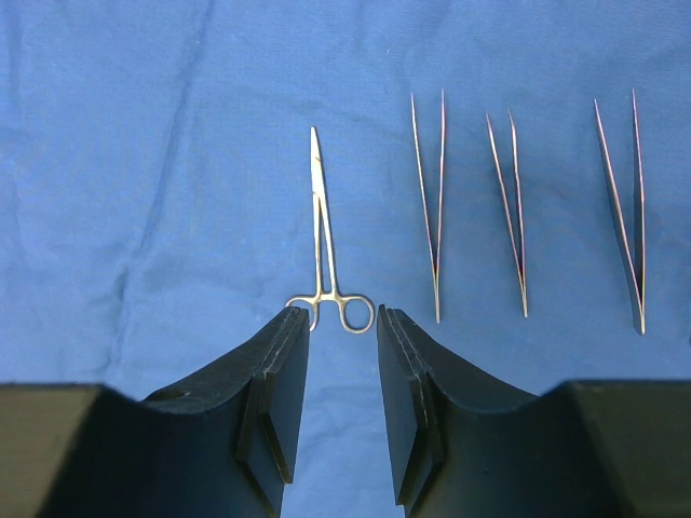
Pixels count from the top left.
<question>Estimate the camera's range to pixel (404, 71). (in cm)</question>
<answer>22.0 cm.</answer>
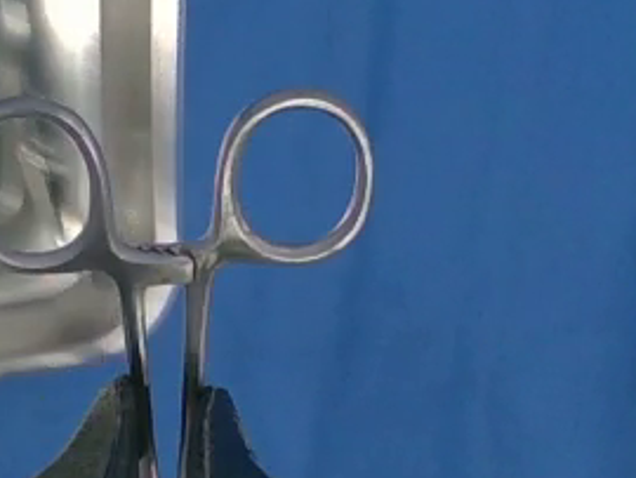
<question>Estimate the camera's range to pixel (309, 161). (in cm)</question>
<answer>36.7 cm.</answer>
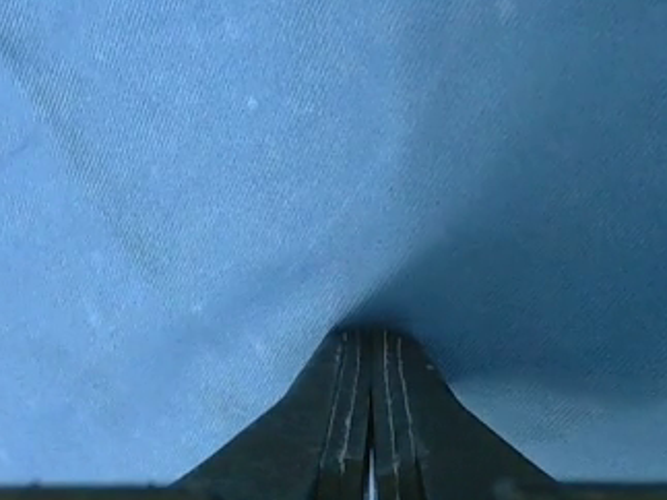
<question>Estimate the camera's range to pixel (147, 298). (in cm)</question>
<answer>15.6 cm.</answer>
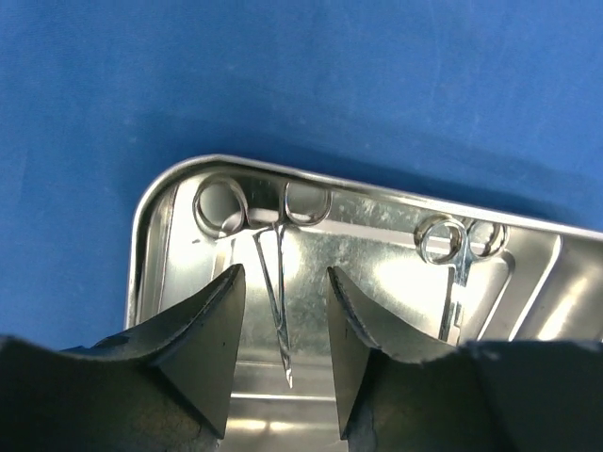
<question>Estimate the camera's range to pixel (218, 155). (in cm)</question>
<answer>16.3 cm.</answer>
